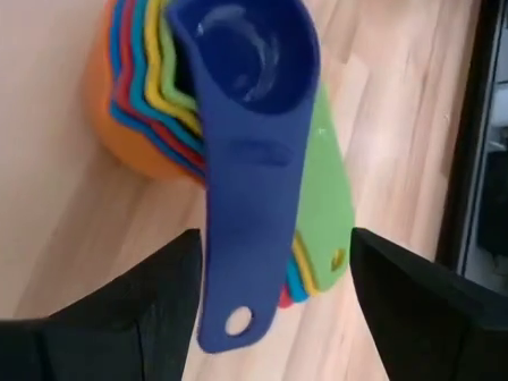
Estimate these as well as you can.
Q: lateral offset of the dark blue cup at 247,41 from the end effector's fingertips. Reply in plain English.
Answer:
The lateral shift required before the jaws line up with the dark blue cup at 247,41 is 1.0 cm to the left.
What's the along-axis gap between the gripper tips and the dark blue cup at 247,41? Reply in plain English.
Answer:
The gripper's remaining advance to be level with the dark blue cup at 247,41 is 4.5 cm.
